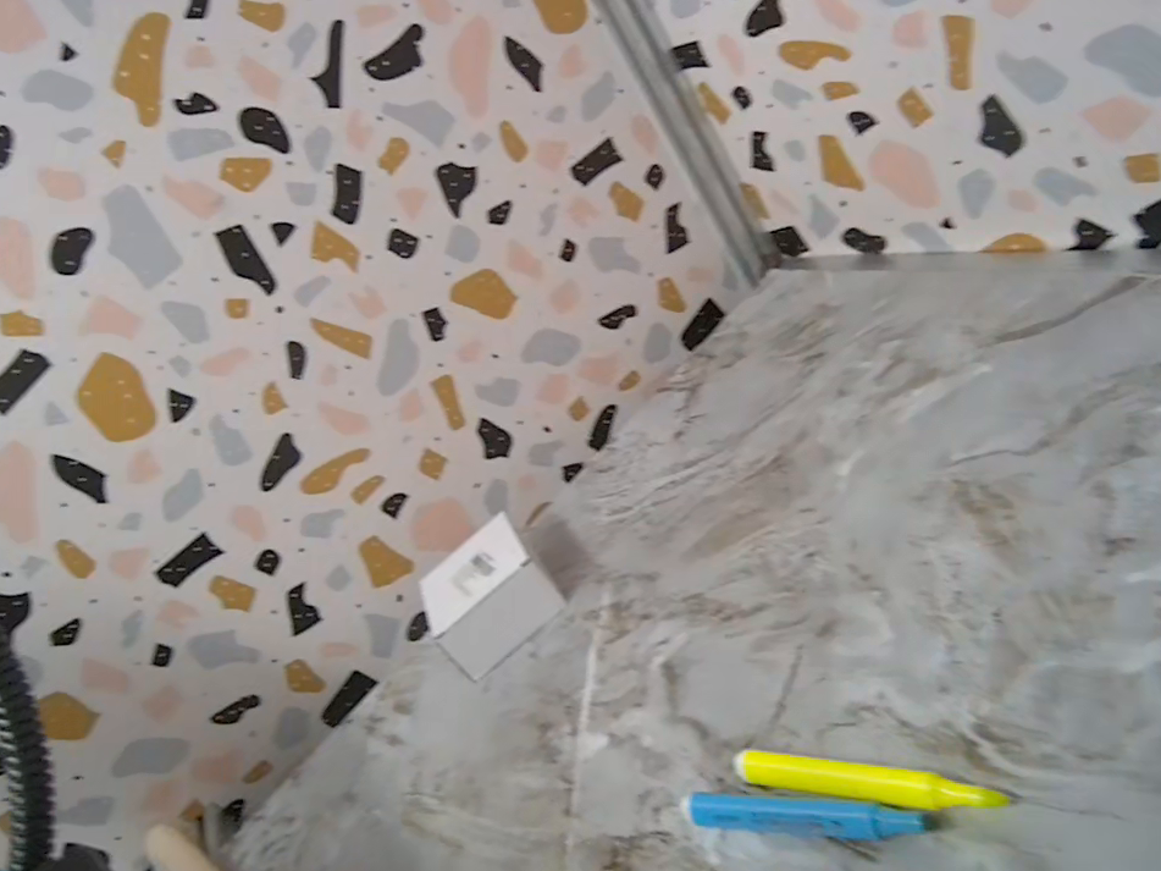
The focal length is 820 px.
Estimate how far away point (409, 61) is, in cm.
69.3
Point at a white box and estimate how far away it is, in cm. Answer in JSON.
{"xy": [495, 597], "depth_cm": 60.6}
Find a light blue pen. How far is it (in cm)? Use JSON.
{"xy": [722, 811], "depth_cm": 40.1}
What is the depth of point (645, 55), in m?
0.75
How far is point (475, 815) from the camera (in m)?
0.53
